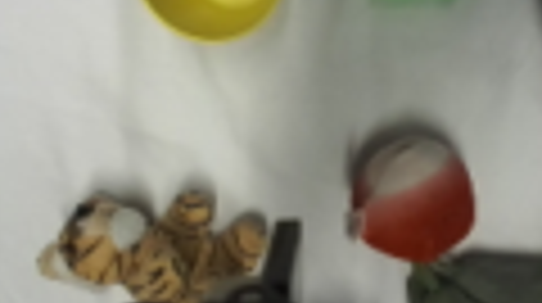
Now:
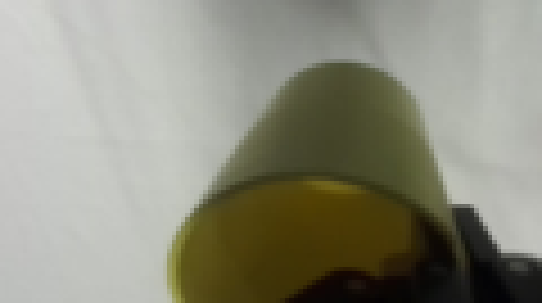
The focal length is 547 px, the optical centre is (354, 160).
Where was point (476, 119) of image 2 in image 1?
[281, 127]
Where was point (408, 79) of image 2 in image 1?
[226, 77]
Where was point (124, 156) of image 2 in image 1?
out of view
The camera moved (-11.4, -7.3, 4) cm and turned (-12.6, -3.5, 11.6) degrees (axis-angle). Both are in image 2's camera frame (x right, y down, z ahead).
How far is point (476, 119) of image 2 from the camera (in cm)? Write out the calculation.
In image 1: (281, 127)
Lens distortion: small
With the camera's turn undone = (281, 127) rotated by (12.6, 3.5, -11.6) degrees = (295, 17)
Parallax in x = 295 − 476 = -181 px
Pixels from centre = 295 − 354 = -59 px
Depth = (focal length × move right − pixels from centre × move ahead) / parallax = (547 × (-11.4) − (-59) × 4) / (-181) = (-6235.8 − (-236)) / (-181) = -5999.8 / (-181) = 33.1 cm
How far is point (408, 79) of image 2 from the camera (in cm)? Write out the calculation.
In image 1: (226, 77)
Lens distortion: small
With the camera's turn undone = (226, 77) rotated by (12.6, 3.5, -11.6) degrees = (228, -24)
Parallax in x = 228 − 408 = -180 px
Pixels from centre = 228 − 354 = -126 px
Depth = (focal length × move right − pixels from centre × move ahead) / parallax = (547 × (-11.4) − (-126) × 4) / (-180) = (-6235.8 − (-504)) / (-180) = -5731.8 / (-180) = 31.8 cm
